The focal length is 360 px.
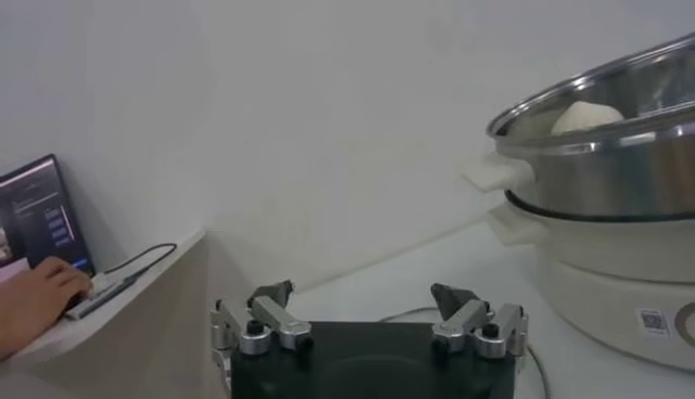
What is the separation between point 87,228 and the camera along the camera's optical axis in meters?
0.73

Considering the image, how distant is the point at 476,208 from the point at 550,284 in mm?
309

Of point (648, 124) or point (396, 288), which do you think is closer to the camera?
point (648, 124)

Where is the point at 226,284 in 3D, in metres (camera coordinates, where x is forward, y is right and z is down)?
(0.743, -0.257, 0.174)

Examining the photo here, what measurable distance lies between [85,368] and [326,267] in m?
0.64

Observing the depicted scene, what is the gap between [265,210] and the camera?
69.7 centimetres

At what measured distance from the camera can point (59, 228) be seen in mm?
699

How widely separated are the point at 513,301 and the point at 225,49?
61.1 centimetres

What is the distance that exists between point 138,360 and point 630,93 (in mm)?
1023

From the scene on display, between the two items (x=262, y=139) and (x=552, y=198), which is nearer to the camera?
(x=552, y=198)

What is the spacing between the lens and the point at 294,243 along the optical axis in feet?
2.33

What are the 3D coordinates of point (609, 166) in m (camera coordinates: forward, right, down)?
(0.236, 0.174, -0.023)

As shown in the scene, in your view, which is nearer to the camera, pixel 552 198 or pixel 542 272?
pixel 552 198

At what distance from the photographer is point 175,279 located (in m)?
0.75

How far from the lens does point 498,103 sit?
621 millimetres

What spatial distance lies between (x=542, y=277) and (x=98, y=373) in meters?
0.97

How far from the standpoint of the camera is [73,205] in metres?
0.71

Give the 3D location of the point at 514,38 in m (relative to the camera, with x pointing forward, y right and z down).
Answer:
(0.592, 0.275, -0.272)

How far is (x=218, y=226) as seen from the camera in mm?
712

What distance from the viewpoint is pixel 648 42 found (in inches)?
22.59

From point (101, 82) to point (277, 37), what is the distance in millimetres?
347

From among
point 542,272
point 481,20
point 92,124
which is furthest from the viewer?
point 92,124

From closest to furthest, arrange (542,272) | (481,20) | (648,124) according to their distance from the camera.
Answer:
(648,124) < (542,272) < (481,20)
